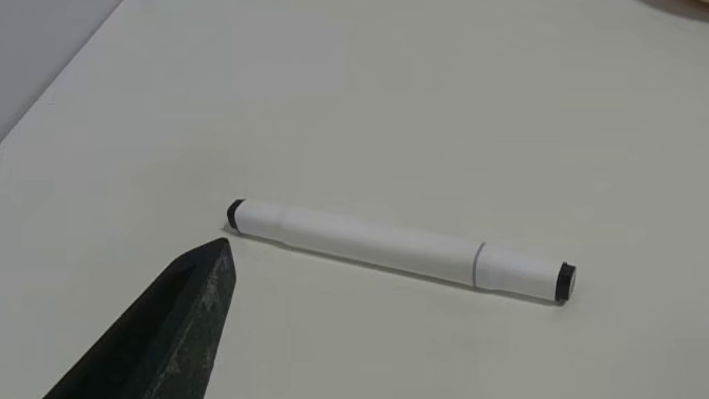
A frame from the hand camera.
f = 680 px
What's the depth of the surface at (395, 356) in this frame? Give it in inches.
about 10.0 inches

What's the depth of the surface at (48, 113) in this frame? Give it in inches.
about 17.6 inches

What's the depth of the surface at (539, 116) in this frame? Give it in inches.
about 14.6 inches

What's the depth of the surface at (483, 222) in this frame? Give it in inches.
about 12.2 inches

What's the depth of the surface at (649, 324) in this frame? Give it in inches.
about 9.7 inches

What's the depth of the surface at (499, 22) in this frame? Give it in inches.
about 18.6 inches

